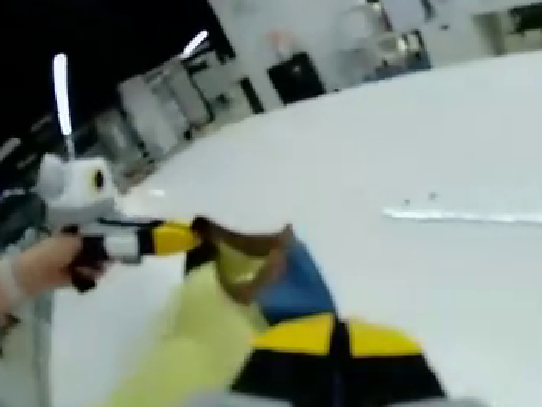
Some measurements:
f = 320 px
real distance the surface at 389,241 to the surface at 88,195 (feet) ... 1.1
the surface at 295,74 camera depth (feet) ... 8.2
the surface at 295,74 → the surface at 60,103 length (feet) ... 14.5
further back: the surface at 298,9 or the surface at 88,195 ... surface at 298,9
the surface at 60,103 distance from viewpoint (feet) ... 14.8
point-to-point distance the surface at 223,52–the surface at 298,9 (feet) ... 3.9
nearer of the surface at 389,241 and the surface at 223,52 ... surface at 389,241
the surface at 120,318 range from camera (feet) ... 1.7
